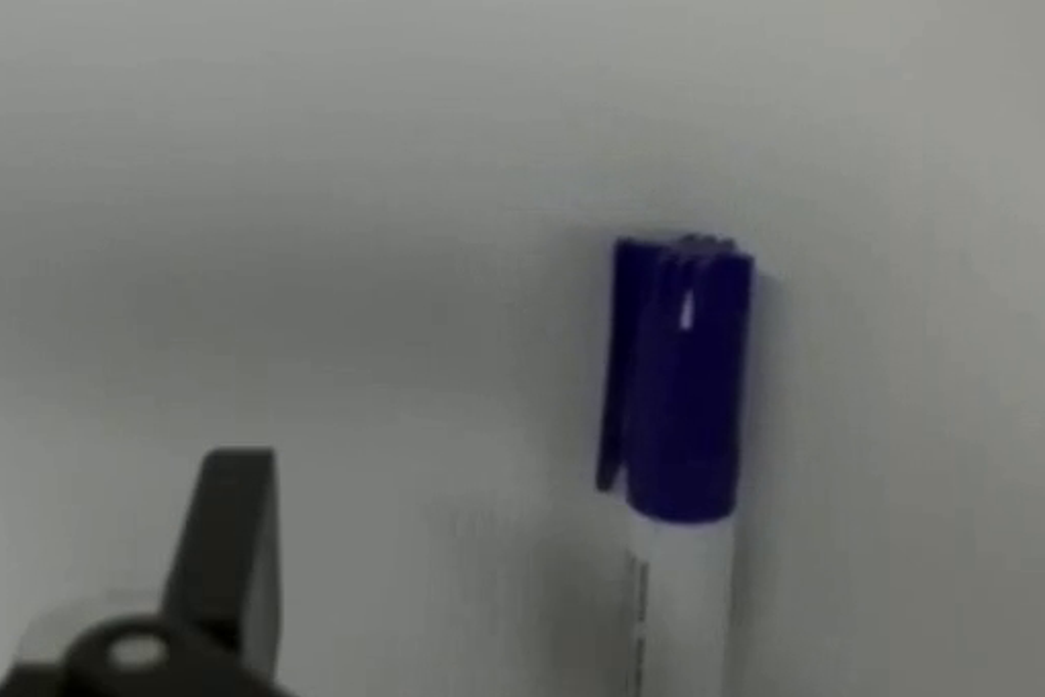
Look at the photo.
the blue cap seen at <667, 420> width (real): 1.9 centimeters.
